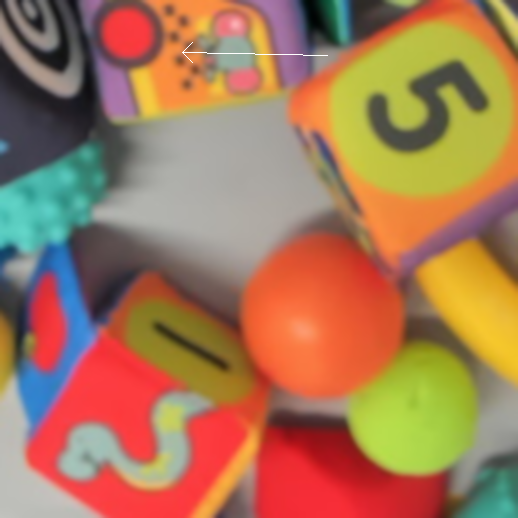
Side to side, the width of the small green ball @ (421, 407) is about 6 centimetres.
